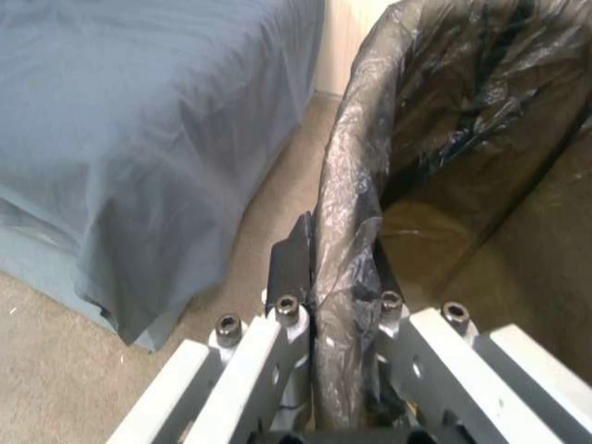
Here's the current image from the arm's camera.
Relative to the camera, is point (219, 87) farther off than point (478, 198)?
Yes.
For this image, is the camera closer to point (425, 409) or not, when compared with point (540, 159)?
Yes.
Give an estimate of the distance between point (498, 118) and point (219, 87). Answer in centimeters. No need to be exact. Don't use digits.
Thirty-four centimetres.
Which one is deeper in the image, point (197, 277) or point (498, 118)?
Point (197, 277).
Give me the depth of point (375, 142). Answer in centimeters. No need to be exact. Don't use digits.
Twelve centimetres.
Please give distance of point (375, 142) from point (197, 277). Answer in centimeters. No need to be exact. Don't use digits.
Thirty-three centimetres.
